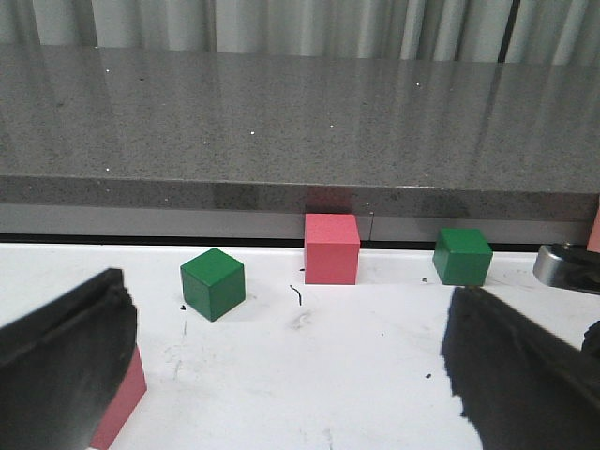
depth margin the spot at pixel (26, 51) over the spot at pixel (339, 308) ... 50.7 centimeters.
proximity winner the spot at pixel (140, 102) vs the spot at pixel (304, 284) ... The spot at pixel (304, 284).
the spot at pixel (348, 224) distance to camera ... 53.0 centimeters.
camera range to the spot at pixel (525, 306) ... 51.2 centimeters.
